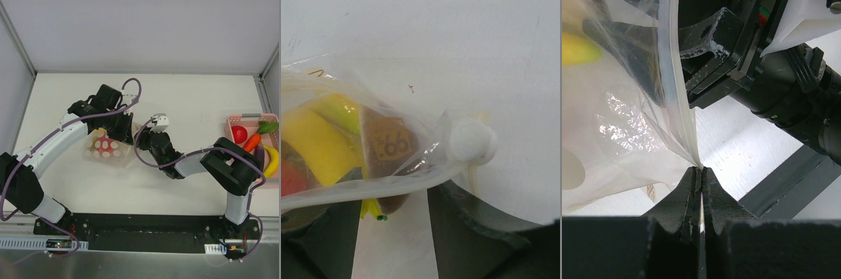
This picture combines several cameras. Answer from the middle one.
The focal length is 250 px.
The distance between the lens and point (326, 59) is 31.8 centimetres.
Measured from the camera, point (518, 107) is 21.5 centimetres away.
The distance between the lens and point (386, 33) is 30.3 centimetres.
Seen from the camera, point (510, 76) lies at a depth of 22.9 centimetres.
